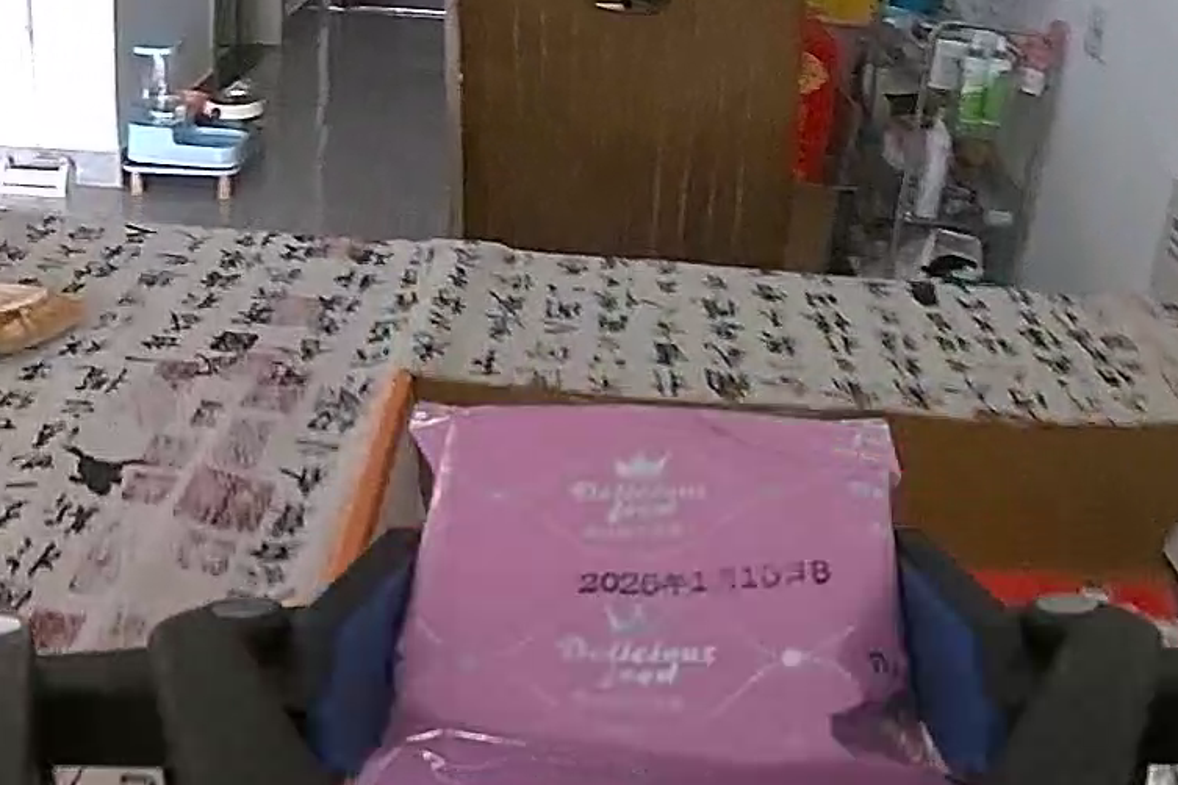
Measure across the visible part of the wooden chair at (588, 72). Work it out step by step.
Actual size ~ 37.5 cm
Edges: (446, 68), (800, 78)
Size in pixels = sqrt((800 - 446)**2 + (78 - 68)**2) = 354 px
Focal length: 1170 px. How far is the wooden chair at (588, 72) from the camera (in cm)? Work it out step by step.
Depth = focal length * actual size / size in pixels = 1170 * 37.5 / 354 = 123.9 cm
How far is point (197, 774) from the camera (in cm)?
7.0
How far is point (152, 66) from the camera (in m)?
2.702
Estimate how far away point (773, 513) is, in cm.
14.1
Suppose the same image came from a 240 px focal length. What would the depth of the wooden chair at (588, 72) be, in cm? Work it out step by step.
Depth = focal length * actual size / size in pixels = 240 * 37.5 / 354 = 25.4 cm
